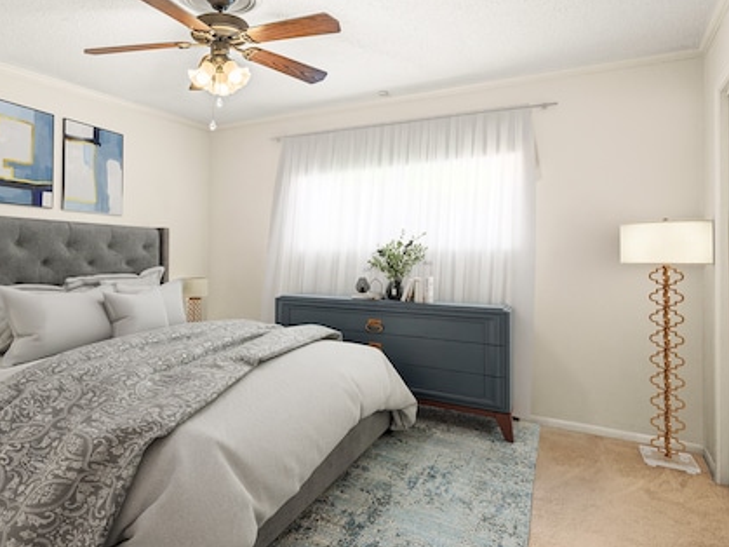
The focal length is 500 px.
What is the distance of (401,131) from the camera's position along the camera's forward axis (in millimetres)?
4158

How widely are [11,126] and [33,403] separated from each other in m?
2.37

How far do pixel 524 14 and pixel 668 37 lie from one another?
1.01 metres

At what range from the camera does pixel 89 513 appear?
4.62 ft

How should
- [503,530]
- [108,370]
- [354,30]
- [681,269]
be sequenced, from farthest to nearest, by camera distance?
1. [681,269]
2. [354,30]
3. [503,530]
4. [108,370]

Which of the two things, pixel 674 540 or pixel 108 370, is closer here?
pixel 108 370

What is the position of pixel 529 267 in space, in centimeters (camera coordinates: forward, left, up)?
(378, -113, 5)

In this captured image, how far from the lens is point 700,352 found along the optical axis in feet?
11.6

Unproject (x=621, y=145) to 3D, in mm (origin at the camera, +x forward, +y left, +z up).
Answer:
(3623, -1680, 864)

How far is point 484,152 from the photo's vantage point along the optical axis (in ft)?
12.8

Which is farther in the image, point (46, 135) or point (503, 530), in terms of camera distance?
point (46, 135)

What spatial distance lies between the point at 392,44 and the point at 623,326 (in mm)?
2399

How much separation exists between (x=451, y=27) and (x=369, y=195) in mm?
1615

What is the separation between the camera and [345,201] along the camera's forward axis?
4.33 metres

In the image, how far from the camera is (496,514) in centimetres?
249

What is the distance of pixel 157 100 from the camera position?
12.9 ft

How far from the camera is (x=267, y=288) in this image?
456 cm

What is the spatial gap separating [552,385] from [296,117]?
304cm

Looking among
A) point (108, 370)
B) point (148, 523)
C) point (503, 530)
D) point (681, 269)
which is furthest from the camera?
point (681, 269)

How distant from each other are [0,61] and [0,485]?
288 centimetres

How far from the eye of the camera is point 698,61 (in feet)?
11.3

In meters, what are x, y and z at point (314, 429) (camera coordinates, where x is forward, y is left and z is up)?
(2.11, 0.22, -0.64)
